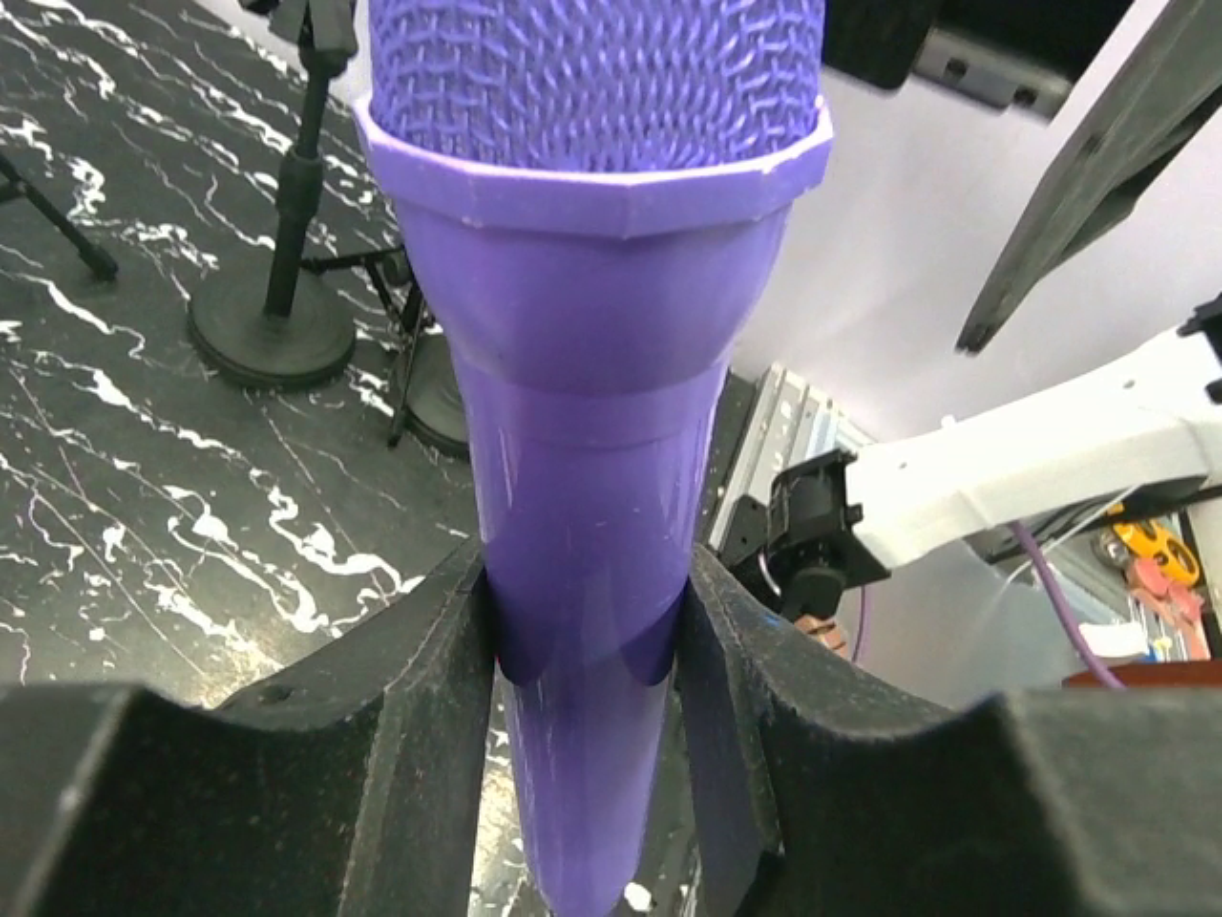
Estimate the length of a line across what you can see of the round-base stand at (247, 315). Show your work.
Physical size ≈ 10.9 cm
Edge pixels: (196, 289), (344, 365)
Size in the image = sqrt((344 - 196)^2 + (365 - 289)^2) = 166 px
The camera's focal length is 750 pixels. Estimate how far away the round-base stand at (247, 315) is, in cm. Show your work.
Depth = focal length * physical size / size in the image = 750 * 10.9 / 166 = 49.2 cm
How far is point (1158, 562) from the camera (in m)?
2.246
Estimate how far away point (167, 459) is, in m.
0.443
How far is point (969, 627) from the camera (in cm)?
68.8
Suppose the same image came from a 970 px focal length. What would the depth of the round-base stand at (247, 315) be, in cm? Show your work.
Depth = focal length * physical size / size in the image = 970 * 10.9 / 166 = 63.7 cm
